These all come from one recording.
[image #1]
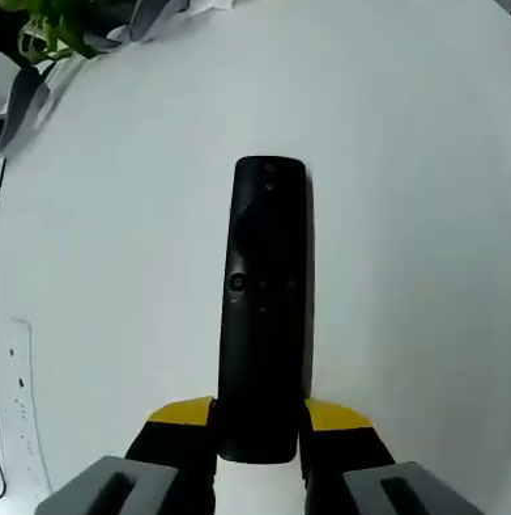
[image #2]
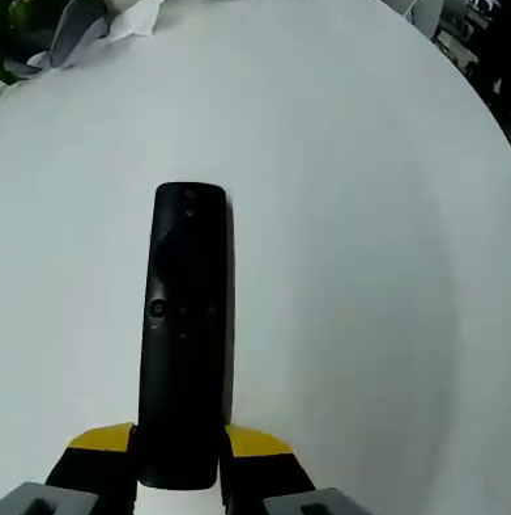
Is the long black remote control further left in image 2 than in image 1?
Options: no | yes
yes
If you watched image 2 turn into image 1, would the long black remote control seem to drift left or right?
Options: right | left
right
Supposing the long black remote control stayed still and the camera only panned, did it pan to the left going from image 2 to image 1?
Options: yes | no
yes
